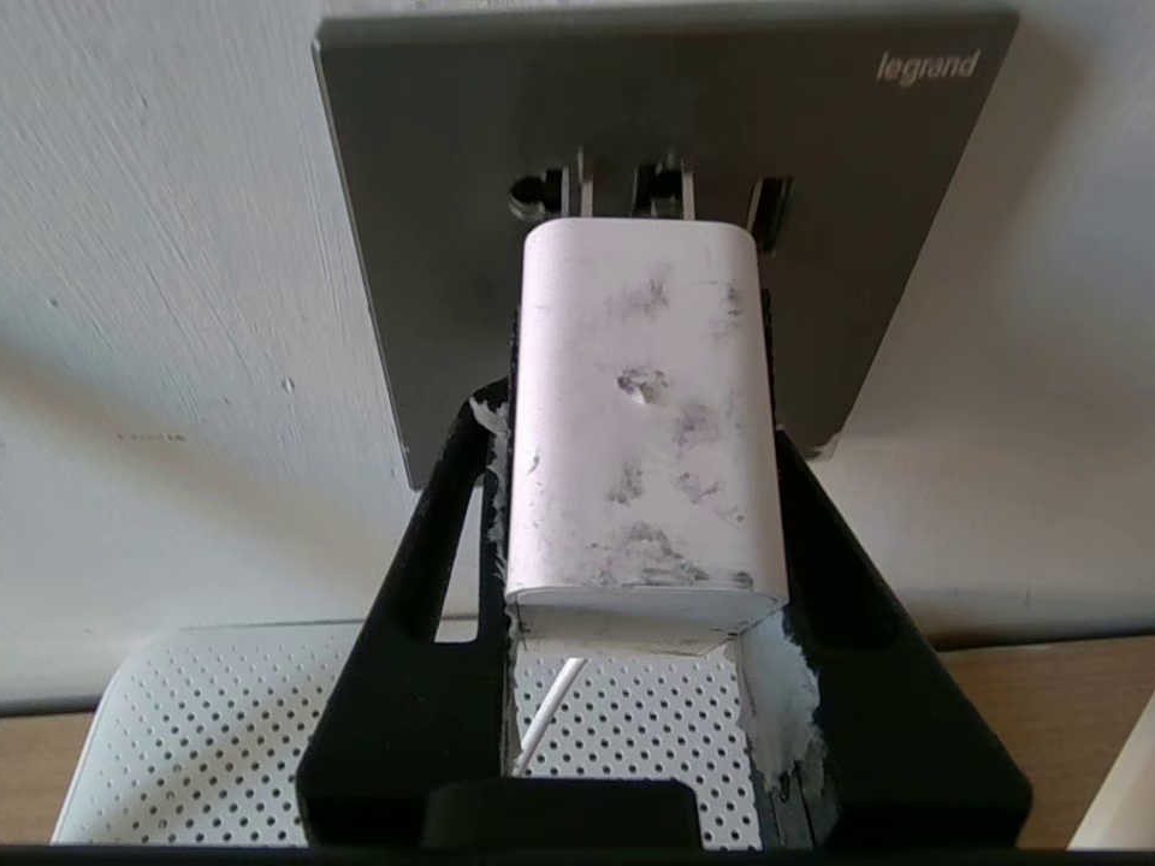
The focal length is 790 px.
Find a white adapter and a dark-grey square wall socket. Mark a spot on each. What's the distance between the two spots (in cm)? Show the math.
White adapter: pixel (644, 512), depth ≈ 8.6 cm
Dark-grey square wall socket: pixel (815, 94), depth ≈ 10.0 cm
Offset across the image ≈ 5.8 cm
Depth offset = 10.0 − 8.6 = 1.4 cm
Straight-line distance = √(offset across the image² + depth offset²) = √(5.8² + 1.4²) = 6.0 cm
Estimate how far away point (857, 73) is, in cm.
9.8
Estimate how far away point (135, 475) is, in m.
0.163
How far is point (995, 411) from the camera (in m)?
0.163
